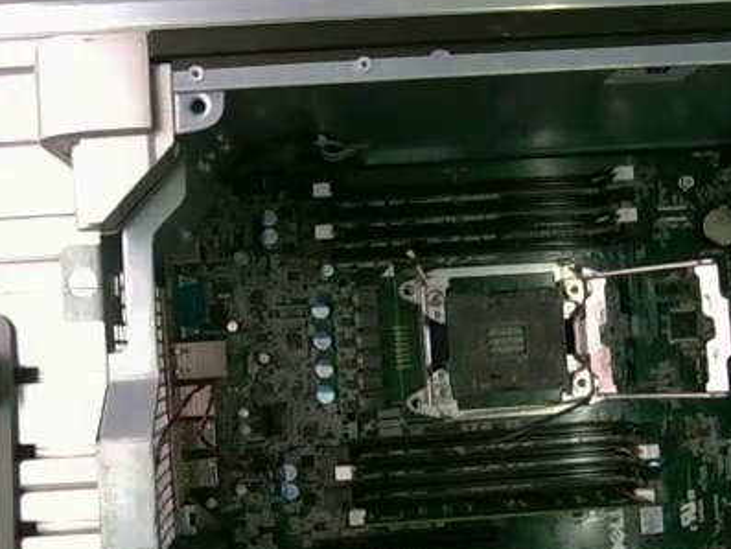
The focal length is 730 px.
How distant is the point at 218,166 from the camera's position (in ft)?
1.076

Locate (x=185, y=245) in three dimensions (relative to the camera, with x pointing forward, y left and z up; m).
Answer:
(0.352, 0.088, 0.014)

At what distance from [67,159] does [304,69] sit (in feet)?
0.263

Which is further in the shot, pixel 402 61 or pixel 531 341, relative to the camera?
pixel 531 341

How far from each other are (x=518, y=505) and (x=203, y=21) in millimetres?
297

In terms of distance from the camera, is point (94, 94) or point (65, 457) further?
point (65, 457)

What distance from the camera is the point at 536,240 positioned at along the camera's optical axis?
37.4 centimetres

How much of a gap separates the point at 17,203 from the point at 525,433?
286mm

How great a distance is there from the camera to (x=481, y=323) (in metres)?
0.368

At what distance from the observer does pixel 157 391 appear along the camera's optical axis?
218mm

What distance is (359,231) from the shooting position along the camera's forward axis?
36.5 centimetres

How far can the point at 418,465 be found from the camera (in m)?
0.359

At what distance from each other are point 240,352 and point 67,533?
0.435ft

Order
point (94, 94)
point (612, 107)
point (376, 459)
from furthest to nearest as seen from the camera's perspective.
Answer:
point (376, 459) → point (612, 107) → point (94, 94)

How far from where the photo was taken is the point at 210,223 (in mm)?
362

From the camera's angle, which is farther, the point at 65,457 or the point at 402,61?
the point at 65,457

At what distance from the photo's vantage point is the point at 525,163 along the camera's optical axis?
0.380 meters

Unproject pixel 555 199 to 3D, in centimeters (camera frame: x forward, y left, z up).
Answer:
(37.7, -9.4, 3.7)

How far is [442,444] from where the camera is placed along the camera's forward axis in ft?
1.185

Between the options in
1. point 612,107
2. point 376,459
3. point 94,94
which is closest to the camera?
point 94,94

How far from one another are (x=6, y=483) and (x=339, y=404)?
0.176 m

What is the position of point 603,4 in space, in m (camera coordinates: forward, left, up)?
(0.413, -0.127, 0.145)

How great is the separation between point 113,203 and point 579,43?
5.79 inches
